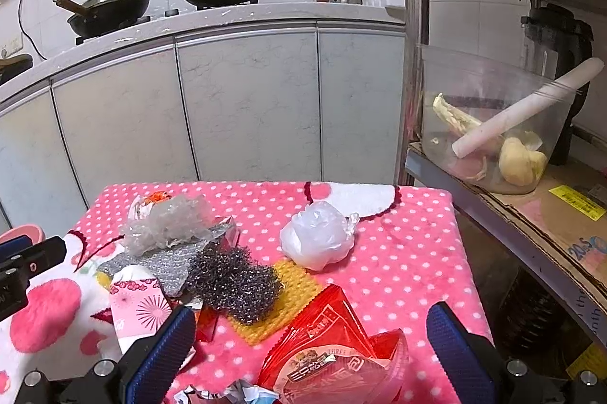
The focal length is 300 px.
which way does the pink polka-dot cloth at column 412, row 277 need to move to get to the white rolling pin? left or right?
right
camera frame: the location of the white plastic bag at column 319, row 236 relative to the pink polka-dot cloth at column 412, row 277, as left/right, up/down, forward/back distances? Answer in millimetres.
86 to the left, 39 up, 11 back
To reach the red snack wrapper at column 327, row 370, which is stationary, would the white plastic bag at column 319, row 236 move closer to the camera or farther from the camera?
closer
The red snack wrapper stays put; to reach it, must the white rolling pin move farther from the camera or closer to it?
closer
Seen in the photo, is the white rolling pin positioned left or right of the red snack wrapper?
right
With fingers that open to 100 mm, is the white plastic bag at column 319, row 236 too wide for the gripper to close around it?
nope
